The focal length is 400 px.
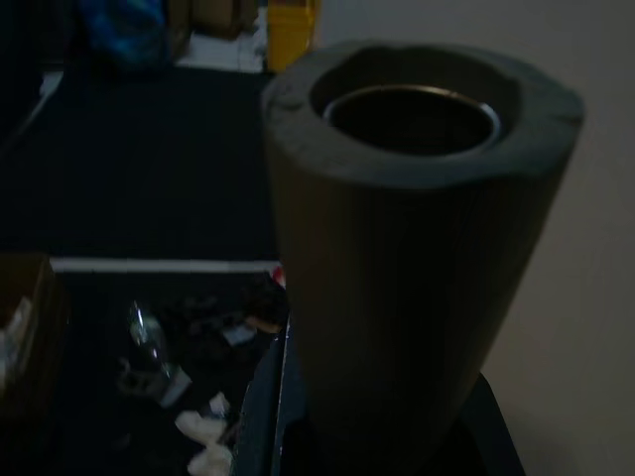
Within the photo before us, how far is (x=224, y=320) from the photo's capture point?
38.51 inches

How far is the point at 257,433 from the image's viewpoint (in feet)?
0.215

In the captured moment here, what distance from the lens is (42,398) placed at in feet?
2.524

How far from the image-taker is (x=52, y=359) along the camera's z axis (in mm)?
814

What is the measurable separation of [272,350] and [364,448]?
26 mm

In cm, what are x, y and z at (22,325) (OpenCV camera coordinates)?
(-61.3, 19.0, 84.8)

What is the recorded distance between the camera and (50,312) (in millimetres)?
823

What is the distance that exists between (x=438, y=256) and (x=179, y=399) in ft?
3.034

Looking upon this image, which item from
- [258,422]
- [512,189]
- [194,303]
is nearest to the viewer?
[512,189]

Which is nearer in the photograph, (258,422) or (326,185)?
(326,185)

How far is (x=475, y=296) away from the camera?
0.172 ft

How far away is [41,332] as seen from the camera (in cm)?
77.5

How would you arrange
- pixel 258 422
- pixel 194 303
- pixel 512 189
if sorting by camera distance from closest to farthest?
pixel 512 189
pixel 258 422
pixel 194 303

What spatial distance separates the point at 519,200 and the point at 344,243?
0.021 m

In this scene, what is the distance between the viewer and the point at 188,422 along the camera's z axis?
2.658ft

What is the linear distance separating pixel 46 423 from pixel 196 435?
0.941 feet

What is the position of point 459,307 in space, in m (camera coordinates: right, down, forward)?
(0.019, 0.010, 0.053)

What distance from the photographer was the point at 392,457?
62mm

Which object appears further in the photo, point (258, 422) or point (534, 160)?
point (258, 422)

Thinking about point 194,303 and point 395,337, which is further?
point 194,303

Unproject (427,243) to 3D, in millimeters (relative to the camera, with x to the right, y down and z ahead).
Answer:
(13, 1, 47)

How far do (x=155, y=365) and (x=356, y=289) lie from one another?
0.932m

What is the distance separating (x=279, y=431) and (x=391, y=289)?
0.032 meters
